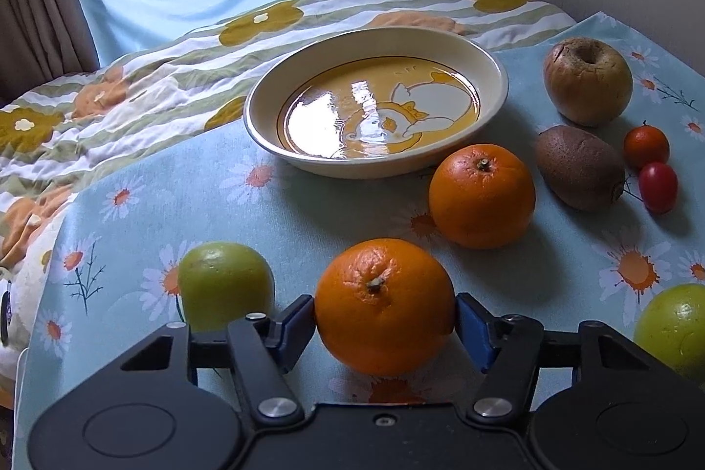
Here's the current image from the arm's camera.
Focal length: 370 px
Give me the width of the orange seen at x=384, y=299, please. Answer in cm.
5.4 cm.

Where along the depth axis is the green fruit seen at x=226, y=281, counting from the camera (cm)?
15.3 cm.

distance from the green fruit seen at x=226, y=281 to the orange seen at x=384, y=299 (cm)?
7.6 cm.

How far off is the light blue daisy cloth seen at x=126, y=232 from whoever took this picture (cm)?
23.8 cm.

